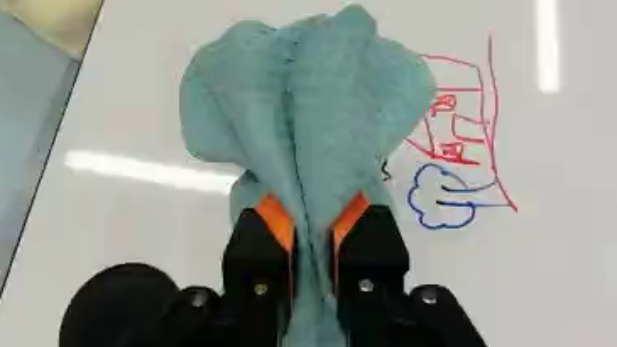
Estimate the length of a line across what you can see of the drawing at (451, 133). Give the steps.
Actual size ≈ 14.7 cm
Endpoints: (441, 57), (465, 226)
Apparent size = √((465 − 441)² + (226 − 57)²) = 171 px
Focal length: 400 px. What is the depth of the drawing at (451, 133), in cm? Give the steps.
Distance = focal length × actual size ÷ apparent size = 400 × 14.7 ÷ 171 = 34.4 cm
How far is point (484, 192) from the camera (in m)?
0.319
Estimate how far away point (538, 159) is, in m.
0.327
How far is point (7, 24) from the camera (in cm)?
127.3
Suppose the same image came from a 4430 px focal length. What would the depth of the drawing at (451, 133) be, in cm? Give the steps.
Distance = focal length × actual size ÷ apparent size = 4430 × 14.7 ÷ 171 = 380.8 cm
